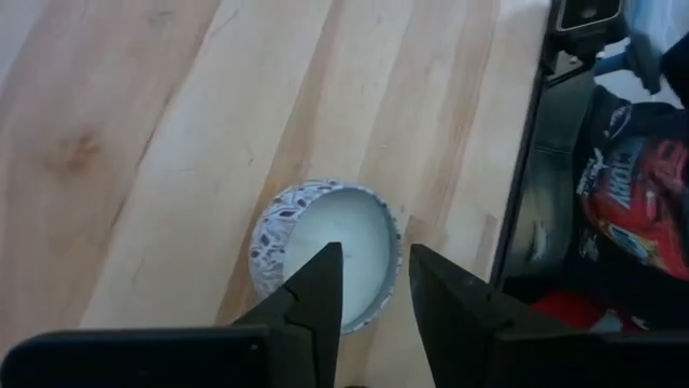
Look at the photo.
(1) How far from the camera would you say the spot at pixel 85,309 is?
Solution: 12.4 centimetres
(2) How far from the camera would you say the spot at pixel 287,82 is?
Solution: 17.2 centimetres
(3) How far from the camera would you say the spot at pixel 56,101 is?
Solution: 11.7 centimetres
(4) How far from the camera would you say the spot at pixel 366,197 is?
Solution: 14.9 centimetres
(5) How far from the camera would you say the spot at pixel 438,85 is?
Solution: 24.6 centimetres
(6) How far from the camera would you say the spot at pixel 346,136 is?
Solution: 19.6 centimetres
